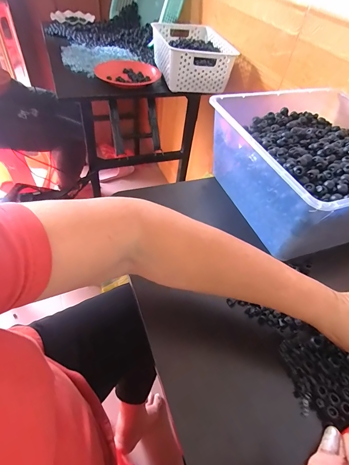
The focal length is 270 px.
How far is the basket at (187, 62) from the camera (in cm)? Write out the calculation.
Opposite edges: (153, 55), (239, 55)
Physical size ≈ 28.1 cm
Size in the image = 239 − 153 = 86 px
Distance from the camera = focal length × physical size / size in the image = 270 × 28.1 / 86 = 88.2 cm
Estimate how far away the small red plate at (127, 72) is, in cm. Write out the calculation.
Opposite edges: (94, 72), (161, 75)
Physical size ≈ 20.9 cm
Size in the image = √((161 − 94)² + (75 − 72)²) = 67 px
Distance from the camera = focal length × physical size / size in the image = 270 × 20.9 / 67 = 84.2 cm
